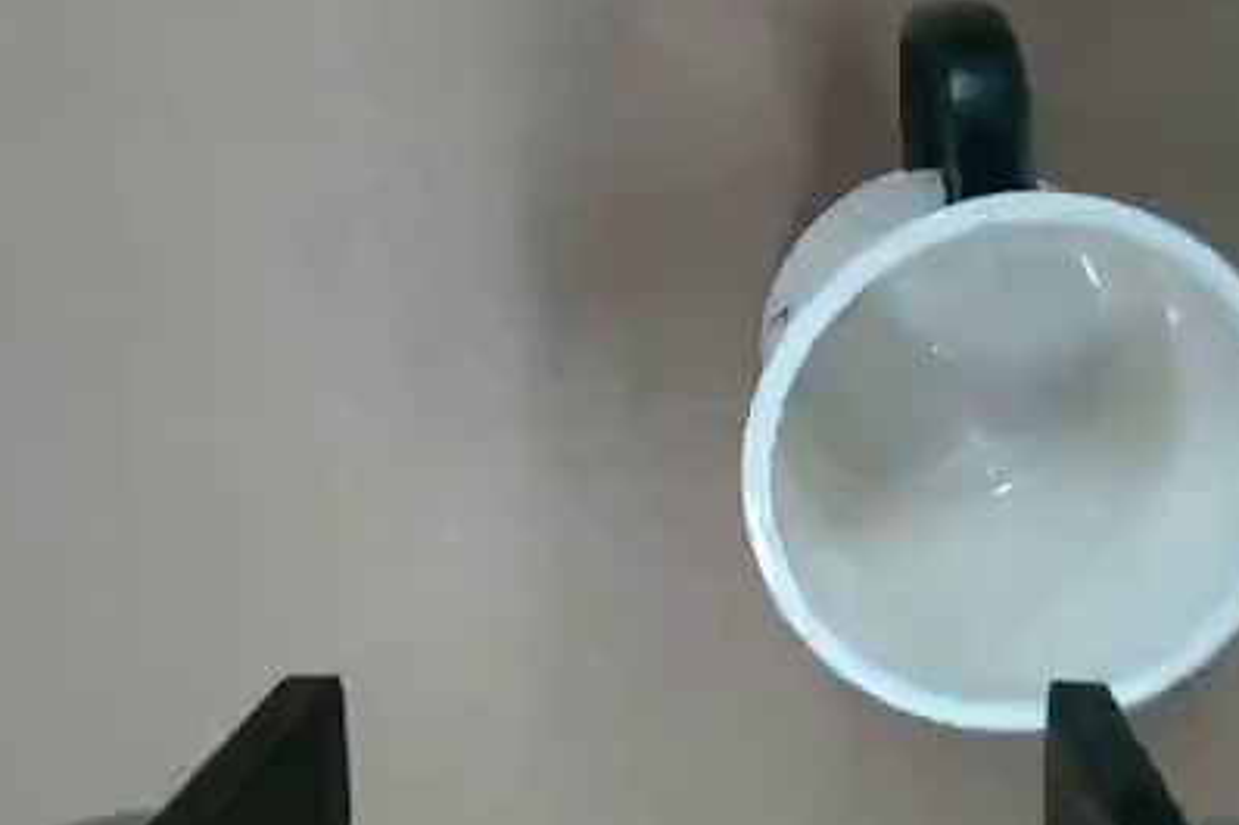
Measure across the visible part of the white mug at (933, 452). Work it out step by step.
True size ≈ 8.6 cm
Opposite edges: (774, 600), (1179, 227)
Size in the image = √((1179 − 774)² + (600 − 227)²) = 551 px
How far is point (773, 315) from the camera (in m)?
0.258
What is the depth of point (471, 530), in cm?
28.8
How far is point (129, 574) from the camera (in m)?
0.288
